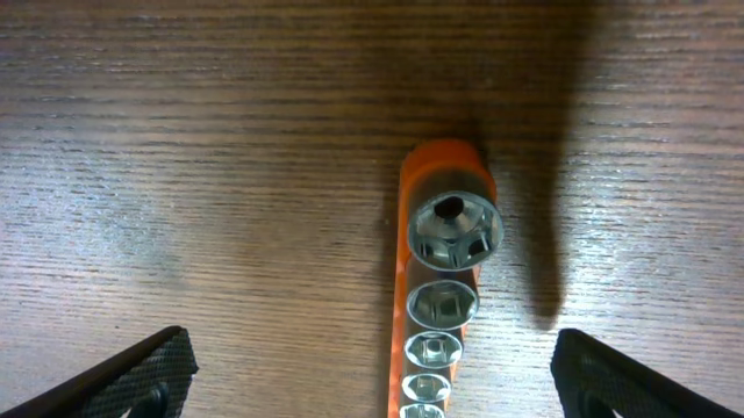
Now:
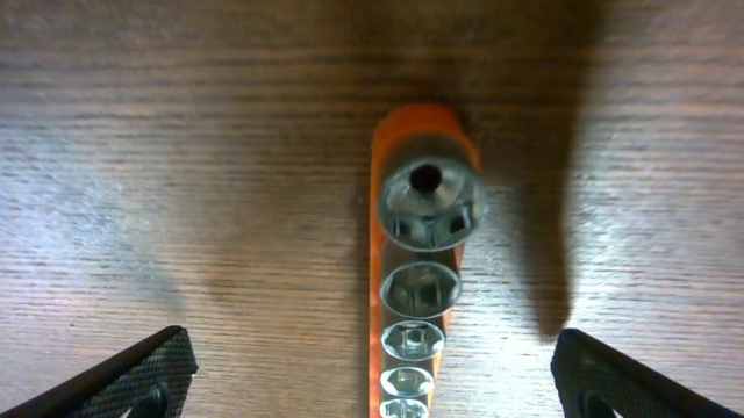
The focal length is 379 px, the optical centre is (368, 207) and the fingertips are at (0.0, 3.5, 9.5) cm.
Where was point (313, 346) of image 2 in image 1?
[337, 353]
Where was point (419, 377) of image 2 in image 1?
[437, 384]
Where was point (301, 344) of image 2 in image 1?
[326, 351]
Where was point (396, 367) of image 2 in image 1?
[417, 374]
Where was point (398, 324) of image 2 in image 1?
[420, 334]
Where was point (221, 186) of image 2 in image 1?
[263, 206]
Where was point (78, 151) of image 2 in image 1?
[139, 173]
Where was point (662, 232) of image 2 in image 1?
[664, 257]
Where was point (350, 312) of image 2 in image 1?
[373, 323]
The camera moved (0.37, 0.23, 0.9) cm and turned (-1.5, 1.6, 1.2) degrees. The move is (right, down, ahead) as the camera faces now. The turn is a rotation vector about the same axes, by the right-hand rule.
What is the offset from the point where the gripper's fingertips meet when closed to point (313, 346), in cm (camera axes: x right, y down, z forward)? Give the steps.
Match in image 1: (337, 353)
Lens distortion: small
Corrected for the turn = (337, 353) rotated by (1.5, -1.6, -1.2) degrees = (330, 343)
Disparity in x = 330 − 313 = 17 px
Pixels from centre = 330 − 368 = -38 px
Depth = (focal length × move right − pixels from centre × move ahead) / disparity = (379 × 0.37 − (-38) × 0.9) / 17 = (140.23 − (-34.2)) / 17 = 174.43 / 17 = 10.3 cm
Right of the camera = (x − centre x) × depth / focal length = (313 − 368) × 10.3 / 379 = -1.5 cm
Down from the camera = (y − centre y) × depth / focal length = (346 − 207) × 10.3 / 379 = 3.8 cm
From the fingertips = (right, down, depth) − fingertips = (-1.5, 3.8, 10.3) − (0.0, 3.5, 9.5) = (-1.5, 0.3, 0.8) cm
Is that point where the fingertips would close? maybe
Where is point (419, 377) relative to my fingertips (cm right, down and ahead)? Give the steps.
Match in image 1: (437, 384)
Lens distortion: small, but the shift is too small to rely on once the turn is undone
Depth ≈ 7.8 cm
Right of the camera = (x − centre x) × depth / focal length = (419 − 368) × 7.8 / 379 = 1.0 cm
Down from the camera = (y − centre y) × depth / focal length = (377 − 207) × 7.8 / 379 = 3.5 cm
From the fingertips = (right, down, depth) − fingertips = (1.0, 3.5, 7.8) − (0.0, 3.5, 9.5) = (1.0, 0.0, -1.7) cm
Is that point where the fingertips would close? yes
